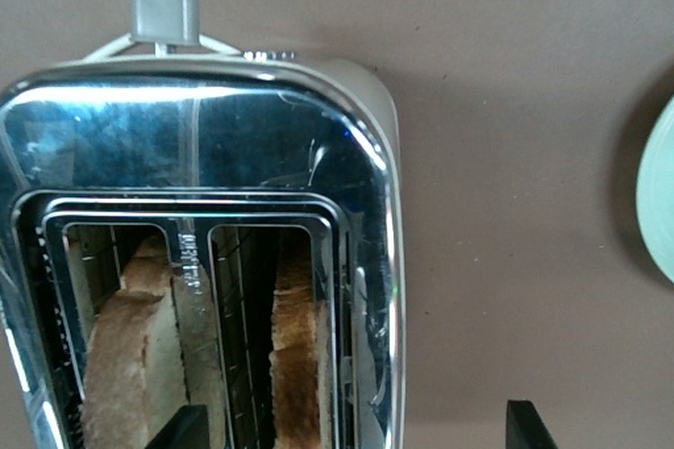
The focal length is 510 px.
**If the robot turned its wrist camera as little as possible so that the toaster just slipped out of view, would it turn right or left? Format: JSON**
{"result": "right"}

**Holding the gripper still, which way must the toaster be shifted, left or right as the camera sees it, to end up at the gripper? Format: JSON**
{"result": "right"}

